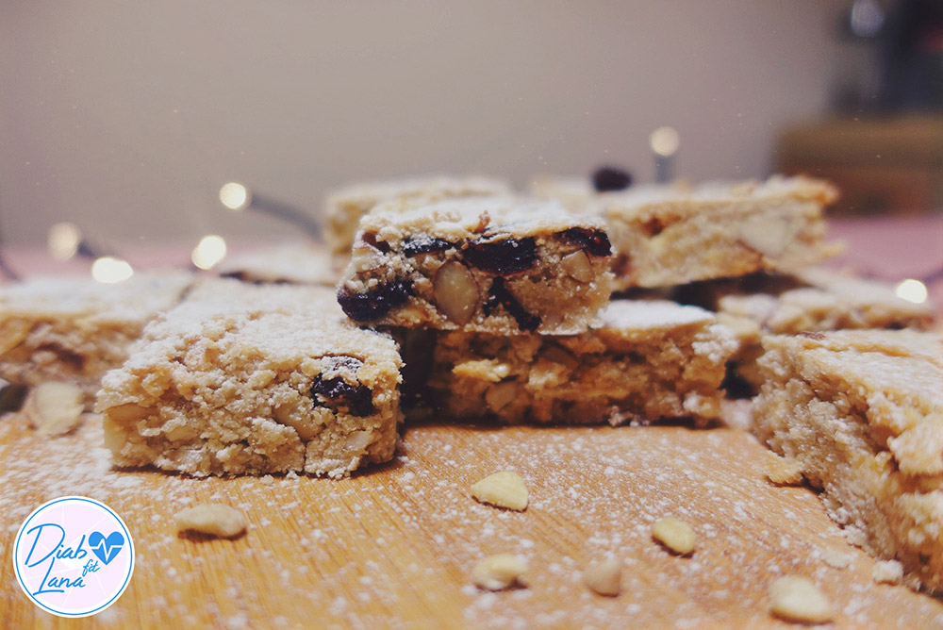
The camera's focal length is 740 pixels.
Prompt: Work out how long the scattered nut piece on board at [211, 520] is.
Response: 0.010 m

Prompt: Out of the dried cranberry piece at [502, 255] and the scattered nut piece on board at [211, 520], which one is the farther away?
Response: the dried cranberry piece

